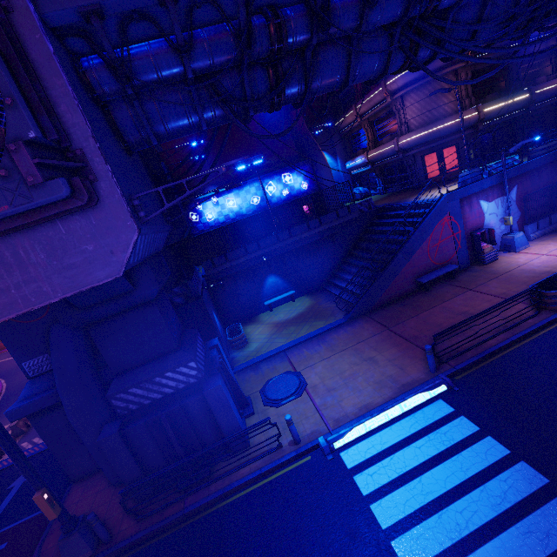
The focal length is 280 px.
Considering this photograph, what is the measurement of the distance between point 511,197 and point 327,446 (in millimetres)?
18421

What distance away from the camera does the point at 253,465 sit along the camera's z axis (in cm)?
901

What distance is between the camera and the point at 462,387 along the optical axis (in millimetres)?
9297

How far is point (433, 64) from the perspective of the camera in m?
20.4

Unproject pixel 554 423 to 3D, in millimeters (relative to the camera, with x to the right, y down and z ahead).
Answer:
(7255, 3805, 7312)

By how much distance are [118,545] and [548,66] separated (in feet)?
132

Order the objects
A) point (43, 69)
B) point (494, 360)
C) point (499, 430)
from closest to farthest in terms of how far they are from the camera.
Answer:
point (43, 69) → point (499, 430) → point (494, 360)

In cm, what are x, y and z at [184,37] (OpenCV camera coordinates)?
(-225, -578, 668)

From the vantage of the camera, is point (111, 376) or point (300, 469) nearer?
point (300, 469)

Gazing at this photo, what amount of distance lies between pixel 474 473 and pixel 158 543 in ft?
28.6

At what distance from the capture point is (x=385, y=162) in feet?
89.0

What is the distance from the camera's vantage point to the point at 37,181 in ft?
14.5

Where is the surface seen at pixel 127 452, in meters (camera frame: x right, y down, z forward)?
(-4.74, 5.48, 8.74)

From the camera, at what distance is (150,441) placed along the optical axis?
29.6ft

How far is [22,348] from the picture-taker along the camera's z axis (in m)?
10.1

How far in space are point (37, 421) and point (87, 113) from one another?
11050 millimetres

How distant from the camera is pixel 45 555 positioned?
8516 mm

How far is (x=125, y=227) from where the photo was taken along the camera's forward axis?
5.73 m

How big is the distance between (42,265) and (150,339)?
4.31 meters

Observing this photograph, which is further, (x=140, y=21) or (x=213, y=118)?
(x=213, y=118)

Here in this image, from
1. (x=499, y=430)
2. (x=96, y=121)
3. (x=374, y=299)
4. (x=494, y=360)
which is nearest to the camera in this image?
(x=96, y=121)

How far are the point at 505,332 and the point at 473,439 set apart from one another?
5166 millimetres

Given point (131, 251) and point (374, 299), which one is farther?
point (374, 299)
